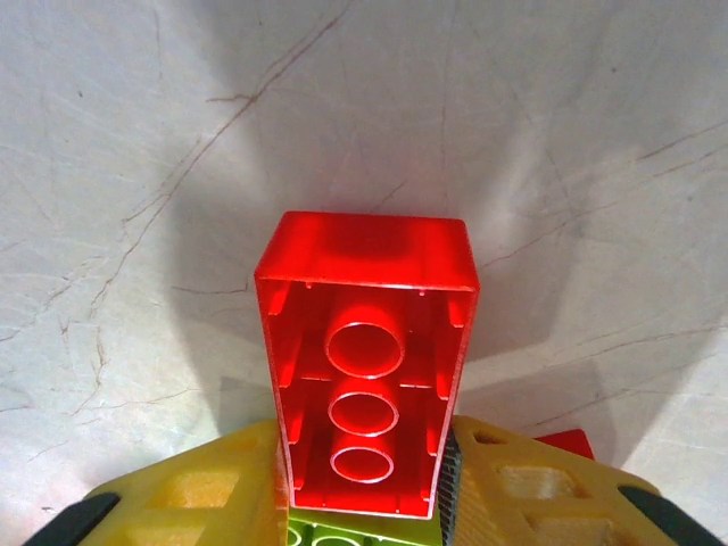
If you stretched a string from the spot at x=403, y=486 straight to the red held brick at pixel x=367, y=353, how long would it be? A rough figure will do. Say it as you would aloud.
Thirty-eight millimetres.
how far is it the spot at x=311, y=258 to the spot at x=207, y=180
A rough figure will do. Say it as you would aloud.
Thirty-one millimetres.
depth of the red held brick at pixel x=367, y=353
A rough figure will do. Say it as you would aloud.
Sixty-nine millimetres.
